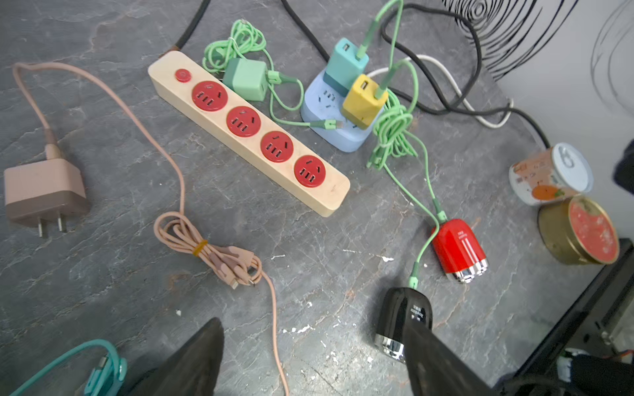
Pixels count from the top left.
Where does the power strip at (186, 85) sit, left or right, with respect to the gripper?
left
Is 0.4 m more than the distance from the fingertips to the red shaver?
Yes.
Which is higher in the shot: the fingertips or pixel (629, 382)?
The fingertips.
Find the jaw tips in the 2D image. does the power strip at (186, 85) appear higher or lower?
Higher.
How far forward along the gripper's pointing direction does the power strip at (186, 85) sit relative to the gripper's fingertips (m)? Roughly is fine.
0.21
